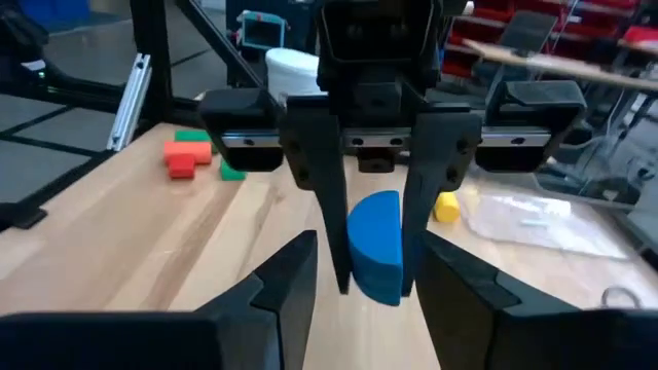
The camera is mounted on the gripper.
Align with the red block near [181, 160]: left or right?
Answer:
That's left.
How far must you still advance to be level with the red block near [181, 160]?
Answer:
It's 0.32 m.
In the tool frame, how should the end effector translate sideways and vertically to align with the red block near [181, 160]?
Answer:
The gripper should go 0.20 m left and 0.06 m down.
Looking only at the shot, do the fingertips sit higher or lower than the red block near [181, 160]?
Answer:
The fingertips are lower in the shot.
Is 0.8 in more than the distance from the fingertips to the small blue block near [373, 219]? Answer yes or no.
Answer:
No.
